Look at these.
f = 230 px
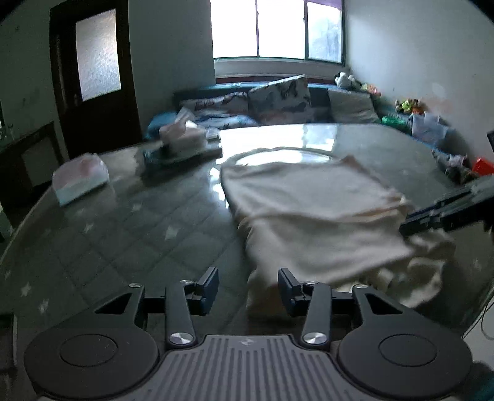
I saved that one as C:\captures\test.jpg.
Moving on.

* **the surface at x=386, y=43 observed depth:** 6 feet
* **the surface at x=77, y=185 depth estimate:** 1 foot
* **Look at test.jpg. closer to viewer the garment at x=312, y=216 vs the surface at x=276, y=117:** the garment at x=312, y=216
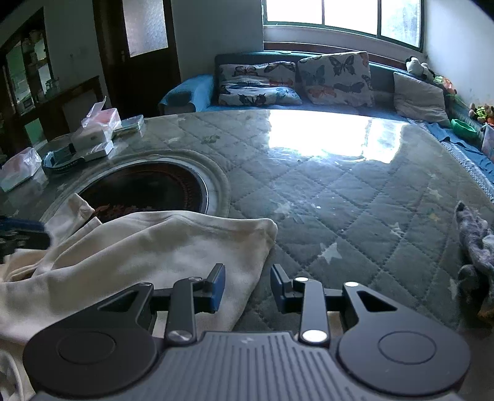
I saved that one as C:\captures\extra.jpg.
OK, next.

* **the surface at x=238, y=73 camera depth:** 5 feet
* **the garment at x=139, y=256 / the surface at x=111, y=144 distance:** 1 foot
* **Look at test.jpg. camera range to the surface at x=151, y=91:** 6 feet
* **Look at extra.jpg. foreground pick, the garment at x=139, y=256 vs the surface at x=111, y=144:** the garment at x=139, y=256
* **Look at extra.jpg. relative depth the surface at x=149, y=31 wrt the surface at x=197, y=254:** 5 feet
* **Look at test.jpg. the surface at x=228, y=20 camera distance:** 7 feet
